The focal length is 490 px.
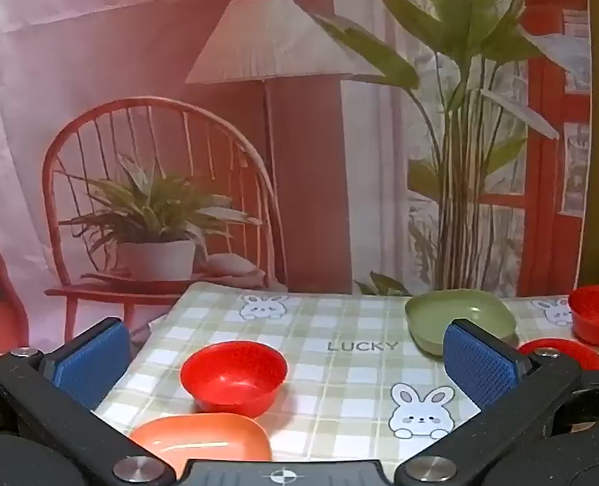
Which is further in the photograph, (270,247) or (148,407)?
(270,247)

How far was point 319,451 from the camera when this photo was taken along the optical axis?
1.566ft

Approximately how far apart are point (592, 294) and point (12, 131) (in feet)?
3.082

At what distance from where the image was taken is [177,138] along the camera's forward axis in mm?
725

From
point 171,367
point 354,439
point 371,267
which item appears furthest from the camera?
point 371,267

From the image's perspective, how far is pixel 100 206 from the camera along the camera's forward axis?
0.777m

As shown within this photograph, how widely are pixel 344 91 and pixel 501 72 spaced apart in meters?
0.228

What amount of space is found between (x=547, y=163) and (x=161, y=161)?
0.581 metres

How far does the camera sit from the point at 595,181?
25.79 inches

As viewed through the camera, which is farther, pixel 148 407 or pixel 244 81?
pixel 244 81

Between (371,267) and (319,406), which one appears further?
(371,267)

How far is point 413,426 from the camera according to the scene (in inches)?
19.70

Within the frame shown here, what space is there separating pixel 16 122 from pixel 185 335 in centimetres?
44.5

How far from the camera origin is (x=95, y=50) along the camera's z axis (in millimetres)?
669

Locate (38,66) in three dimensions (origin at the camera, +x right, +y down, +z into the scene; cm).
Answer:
(-41.2, -27.2, 67.9)

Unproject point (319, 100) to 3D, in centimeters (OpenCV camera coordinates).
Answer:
(2.9, -20.0, 68.9)

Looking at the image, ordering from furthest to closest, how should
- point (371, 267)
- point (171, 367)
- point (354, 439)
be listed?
point (371, 267)
point (171, 367)
point (354, 439)

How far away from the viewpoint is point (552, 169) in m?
0.672

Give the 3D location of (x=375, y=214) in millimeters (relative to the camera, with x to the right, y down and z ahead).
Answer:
(114, -42, 754)

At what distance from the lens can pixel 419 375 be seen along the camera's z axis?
580mm

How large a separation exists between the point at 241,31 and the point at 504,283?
55.9 centimetres

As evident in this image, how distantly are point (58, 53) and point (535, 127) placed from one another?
2.379 ft

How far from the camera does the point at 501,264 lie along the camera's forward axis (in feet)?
2.475
